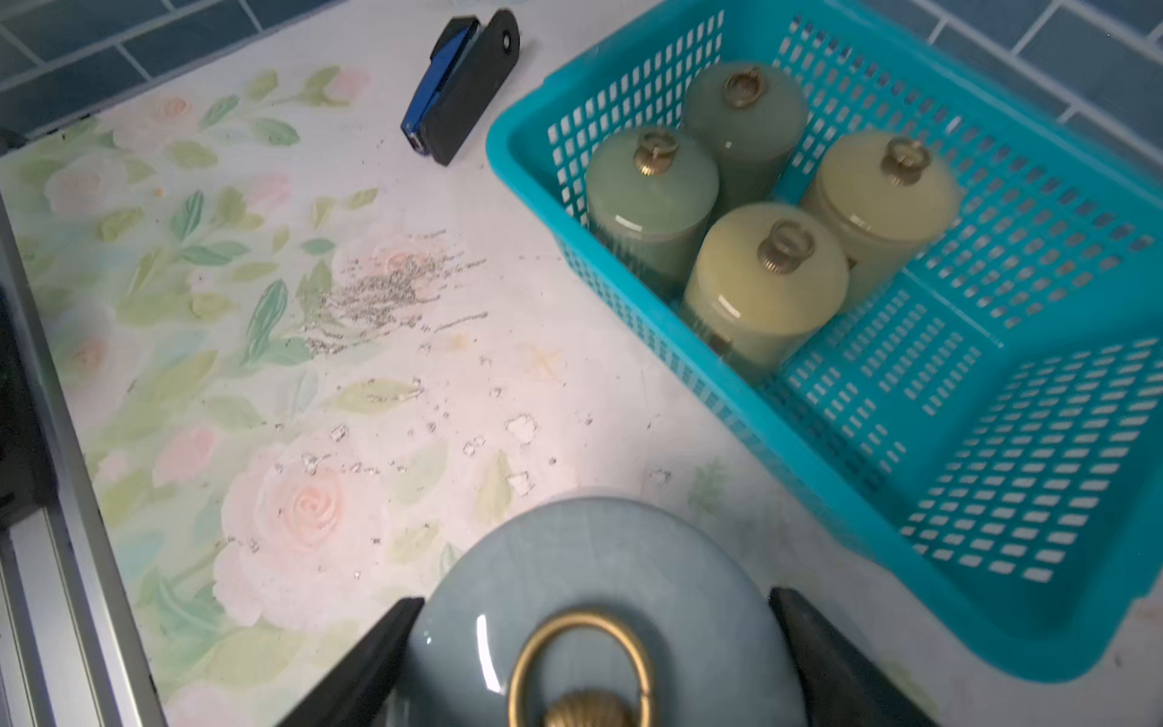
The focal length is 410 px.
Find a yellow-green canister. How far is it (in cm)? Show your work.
Location: (769, 278)
Edges: (710, 229), (813, 332)
Apparent size = sqrt((813 - 710)^2 + (332 - 229)^2) = 146 px
True size: about 7.4 cm
Depth = focal length * true size / apparent size = 410 * 7.4 / 146 = 20.8 cm
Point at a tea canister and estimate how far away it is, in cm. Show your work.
Location: (886, 195)
Edges: (825, 154), (911, 257)
Apparent size = sqrt((911 - 825)^2 + (257 - 154)^2) = 134 px
True size: about 7.7 cm
Depth = focal length * true size / apparent size = 410 * 7.7 / 134 = 23.6 cm
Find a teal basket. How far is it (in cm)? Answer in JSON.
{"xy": [959, 425], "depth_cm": 28.7}
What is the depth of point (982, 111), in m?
0.257
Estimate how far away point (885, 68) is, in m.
0.279
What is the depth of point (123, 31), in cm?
39.0
